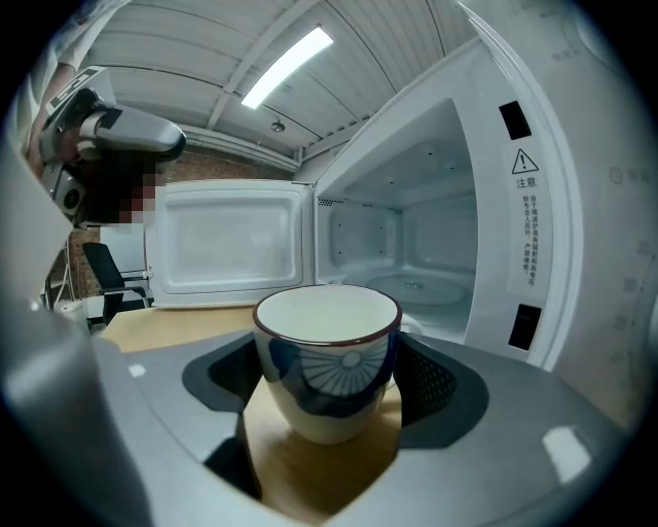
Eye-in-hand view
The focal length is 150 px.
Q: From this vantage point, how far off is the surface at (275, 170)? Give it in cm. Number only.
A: 296.5
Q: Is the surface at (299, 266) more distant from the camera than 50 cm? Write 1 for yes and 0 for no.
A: 0
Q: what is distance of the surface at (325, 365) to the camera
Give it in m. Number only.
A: 0.069
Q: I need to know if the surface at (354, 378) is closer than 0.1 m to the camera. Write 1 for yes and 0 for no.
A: 1
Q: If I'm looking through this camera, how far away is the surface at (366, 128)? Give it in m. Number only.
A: 0.138
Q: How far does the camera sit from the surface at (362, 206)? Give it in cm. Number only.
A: 36.0
